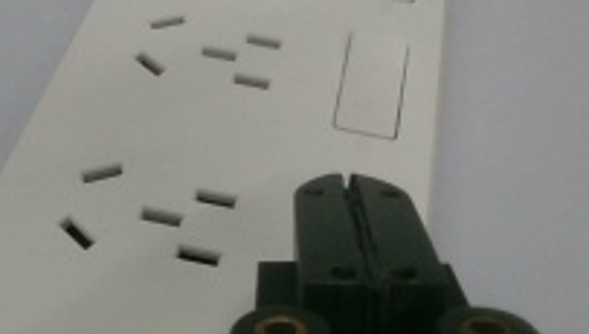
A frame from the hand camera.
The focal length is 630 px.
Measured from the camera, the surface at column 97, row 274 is 11.2 centimetres away.
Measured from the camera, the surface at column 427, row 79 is 14.7 centimetres away.
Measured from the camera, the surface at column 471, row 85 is 18.0 centimetres away.
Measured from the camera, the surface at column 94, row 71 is 13.9 centimetres away.
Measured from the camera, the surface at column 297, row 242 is 8.8 centimetres away.
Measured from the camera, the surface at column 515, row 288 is 14.5 centimetres away.
